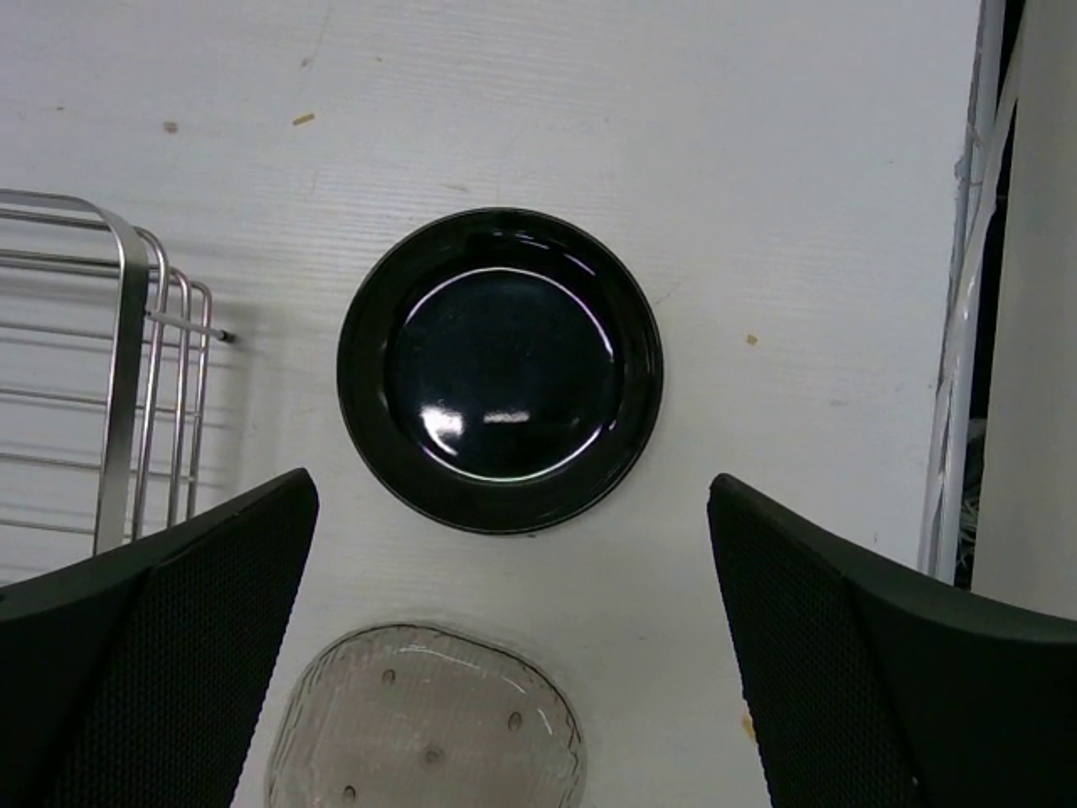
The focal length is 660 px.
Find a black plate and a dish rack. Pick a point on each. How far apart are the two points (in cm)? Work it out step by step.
Black plate: at (498, 361), depth ≈ 31.6 cm
Dish rack: at (91, 273), depth ≈ 32.4 cm
Difference in the image plane ≈ 20.8 cm
Depth difference = 32.4 − 31.6 = 0.8 cm
Total distance = √(difference in the image plane² + depth difference²) = √(20.8² + 0.8²) = 20.8 cm
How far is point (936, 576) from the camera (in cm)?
32.8
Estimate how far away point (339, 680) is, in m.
0.326
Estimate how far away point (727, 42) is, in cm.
31.8
